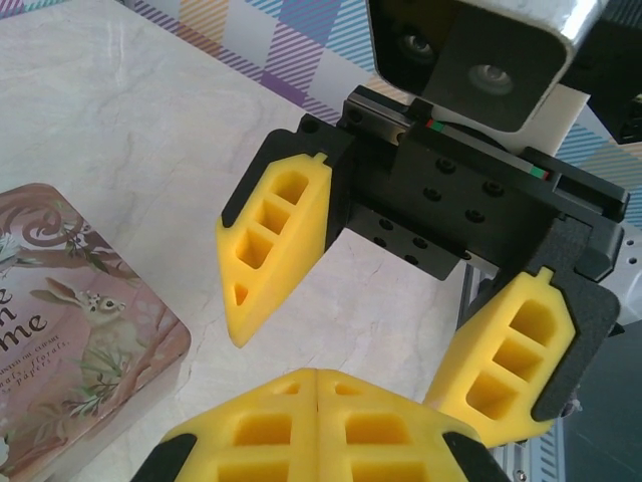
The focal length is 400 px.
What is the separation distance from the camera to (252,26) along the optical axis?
0.651m

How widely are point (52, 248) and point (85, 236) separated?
0.022 m

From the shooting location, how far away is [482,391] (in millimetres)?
110

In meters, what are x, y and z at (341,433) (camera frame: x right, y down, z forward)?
(0.004, 0.031, 0.063)

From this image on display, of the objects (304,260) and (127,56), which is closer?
(304,260)

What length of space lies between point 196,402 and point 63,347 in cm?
12.3

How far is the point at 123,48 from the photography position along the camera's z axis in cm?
56.8

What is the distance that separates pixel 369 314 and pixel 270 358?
12.8 centimetres

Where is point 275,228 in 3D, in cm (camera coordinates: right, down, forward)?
(-1.4, -0.5, 13.4)

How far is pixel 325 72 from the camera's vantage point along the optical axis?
2.156ft

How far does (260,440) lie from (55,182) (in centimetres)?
42.8

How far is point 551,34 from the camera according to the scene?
71mm

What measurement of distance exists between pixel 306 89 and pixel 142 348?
55.9cm

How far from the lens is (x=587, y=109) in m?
0.534

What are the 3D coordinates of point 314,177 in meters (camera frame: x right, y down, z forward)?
(0.000, -0.021, 0.127)

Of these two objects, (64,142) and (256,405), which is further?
(64,142)

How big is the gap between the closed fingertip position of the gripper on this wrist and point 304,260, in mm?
63

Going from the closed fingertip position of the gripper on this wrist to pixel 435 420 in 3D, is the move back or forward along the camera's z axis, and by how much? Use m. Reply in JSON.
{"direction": "back", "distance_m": 0.026}

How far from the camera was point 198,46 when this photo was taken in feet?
2.326

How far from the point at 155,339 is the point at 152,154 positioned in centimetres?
28.4

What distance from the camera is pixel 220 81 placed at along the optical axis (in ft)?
1.975

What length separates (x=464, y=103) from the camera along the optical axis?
0.098 m

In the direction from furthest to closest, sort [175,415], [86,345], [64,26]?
[64,26], [175,415], [86,345]

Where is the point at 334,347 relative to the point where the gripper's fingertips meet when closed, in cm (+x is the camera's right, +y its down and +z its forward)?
(1.9, 7.2, 30.6)

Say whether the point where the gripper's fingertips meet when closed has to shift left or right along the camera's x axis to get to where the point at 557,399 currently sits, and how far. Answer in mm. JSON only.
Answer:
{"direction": "right", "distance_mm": 63}

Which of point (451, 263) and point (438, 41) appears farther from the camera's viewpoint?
point (451, 263)

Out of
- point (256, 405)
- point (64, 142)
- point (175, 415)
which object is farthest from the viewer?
point (64, 142)
